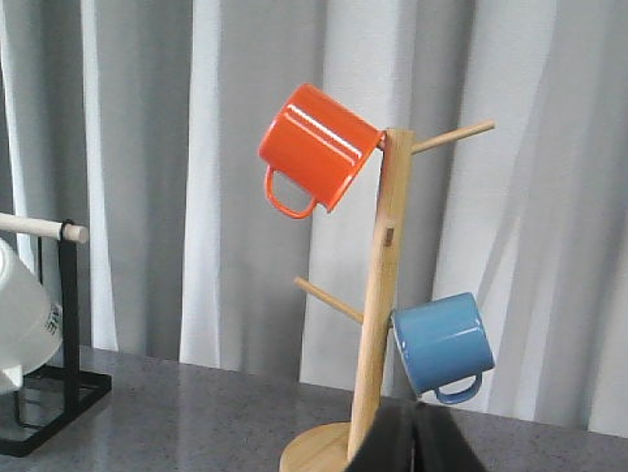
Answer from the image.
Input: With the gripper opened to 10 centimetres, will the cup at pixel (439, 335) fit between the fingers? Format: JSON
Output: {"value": true}
